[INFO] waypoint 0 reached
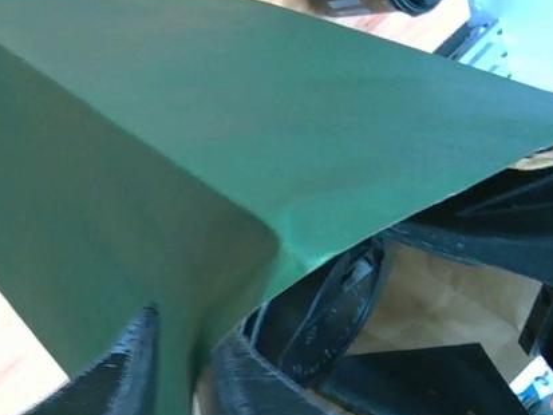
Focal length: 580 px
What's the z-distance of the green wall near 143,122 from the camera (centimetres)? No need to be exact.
Around 15 cm.

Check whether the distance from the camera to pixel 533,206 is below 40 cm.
yes

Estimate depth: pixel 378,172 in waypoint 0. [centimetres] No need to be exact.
About 15 cm.

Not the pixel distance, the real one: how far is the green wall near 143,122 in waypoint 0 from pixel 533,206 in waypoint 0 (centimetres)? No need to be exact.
Estimated: 12 cm.

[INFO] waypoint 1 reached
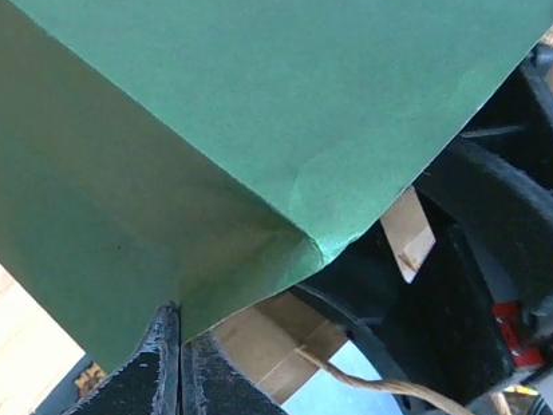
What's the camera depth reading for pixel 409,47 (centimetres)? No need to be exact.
It's roughly 12 cm from the lens.

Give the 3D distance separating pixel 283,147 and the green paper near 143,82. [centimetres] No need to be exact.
Roughly 3 cm.

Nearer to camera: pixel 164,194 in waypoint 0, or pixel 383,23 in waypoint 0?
Closer: pixel 164,194 in waypoint 0

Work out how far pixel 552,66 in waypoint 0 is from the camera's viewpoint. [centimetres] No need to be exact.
About 77 cm from the camera.

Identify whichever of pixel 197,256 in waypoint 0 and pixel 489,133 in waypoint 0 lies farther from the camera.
That's pixel 489,133 in waypoint 0.

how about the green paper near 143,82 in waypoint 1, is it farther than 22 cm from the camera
no

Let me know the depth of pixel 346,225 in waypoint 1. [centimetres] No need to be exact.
Pixel 346,225 in waypoint 1 sits about 11 cm away.

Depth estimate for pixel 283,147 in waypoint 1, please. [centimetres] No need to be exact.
11 cm.

